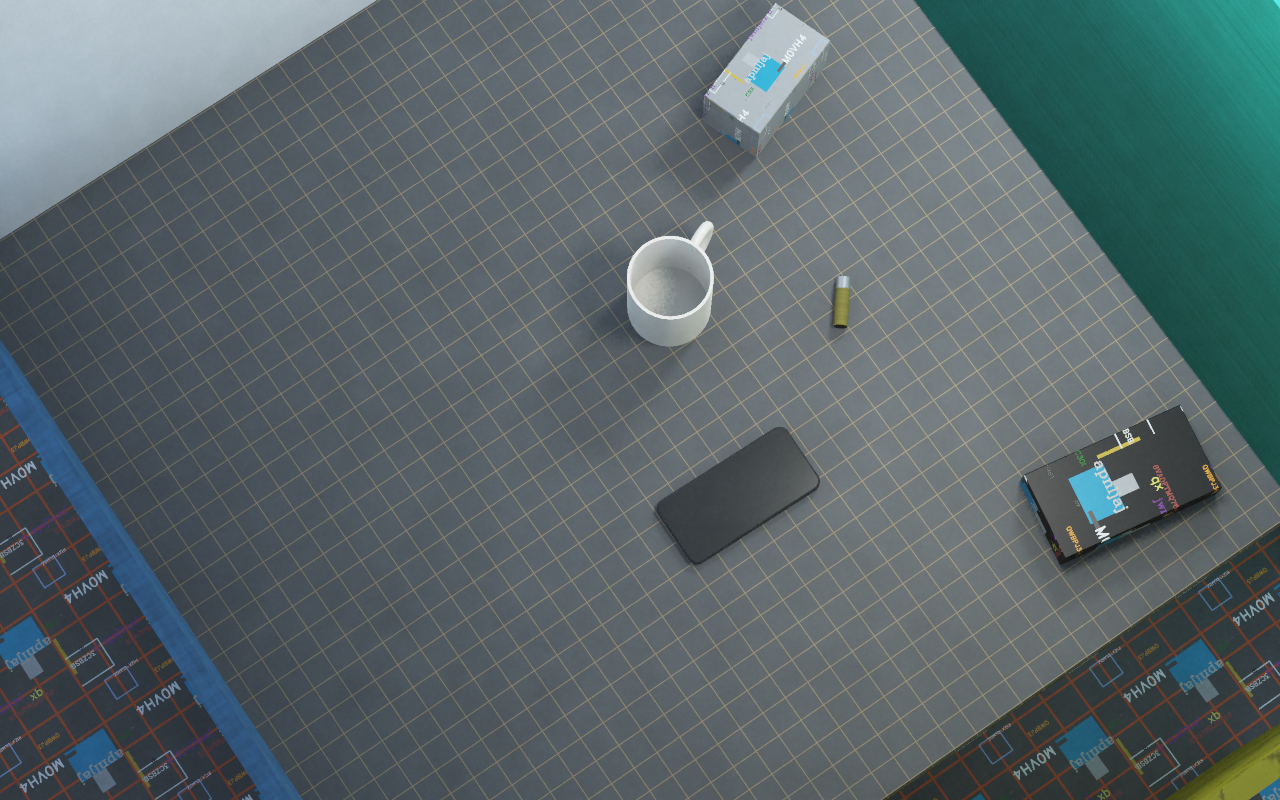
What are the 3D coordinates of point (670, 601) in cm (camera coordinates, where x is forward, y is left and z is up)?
(283.0, -2.9, -19.3)

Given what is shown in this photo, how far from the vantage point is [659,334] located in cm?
284.9

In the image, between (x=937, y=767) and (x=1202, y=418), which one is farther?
(x=937, y=767)

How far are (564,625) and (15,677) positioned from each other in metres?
1.125

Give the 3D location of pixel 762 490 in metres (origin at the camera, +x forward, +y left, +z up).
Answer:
(2.847, -0.118, -0.087)

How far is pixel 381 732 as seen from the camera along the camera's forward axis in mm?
2800

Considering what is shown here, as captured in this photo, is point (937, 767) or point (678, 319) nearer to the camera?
point (678, 319)

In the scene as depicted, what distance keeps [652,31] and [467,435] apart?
1.485 ft

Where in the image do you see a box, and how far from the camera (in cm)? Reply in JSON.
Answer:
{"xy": [1120, 484], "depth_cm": 282.2}

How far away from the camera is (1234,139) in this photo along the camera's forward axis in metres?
3.103

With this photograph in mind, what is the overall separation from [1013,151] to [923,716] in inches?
22.51

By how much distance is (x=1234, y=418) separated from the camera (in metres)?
3.645

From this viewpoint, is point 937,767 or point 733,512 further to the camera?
point 937,767

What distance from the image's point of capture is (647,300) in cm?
289.5

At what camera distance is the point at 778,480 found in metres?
2.849

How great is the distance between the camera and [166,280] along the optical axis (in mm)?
2903

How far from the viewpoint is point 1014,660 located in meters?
2.817

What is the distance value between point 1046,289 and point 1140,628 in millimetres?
925

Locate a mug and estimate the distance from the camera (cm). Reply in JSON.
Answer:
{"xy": [671, 288], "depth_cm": 289.8}
